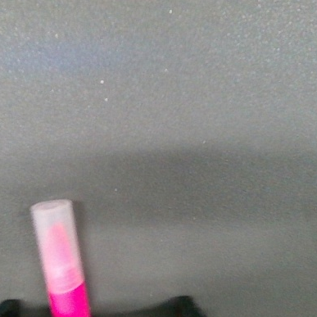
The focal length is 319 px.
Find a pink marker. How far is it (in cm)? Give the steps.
Position in the image: (65, 294)
Endpoints: (49, 301), (87, 294)
Span in the image = √((87 − 49)² + (301 − 294)²) = 39 px
Real span ≈ 1.6 cm
Depth = focal length × real span / span in the image = 319 × 1.6 / 39 = 13.1 cm
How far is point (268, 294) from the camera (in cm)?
14.4
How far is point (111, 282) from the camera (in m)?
0.141
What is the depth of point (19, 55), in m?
0.116
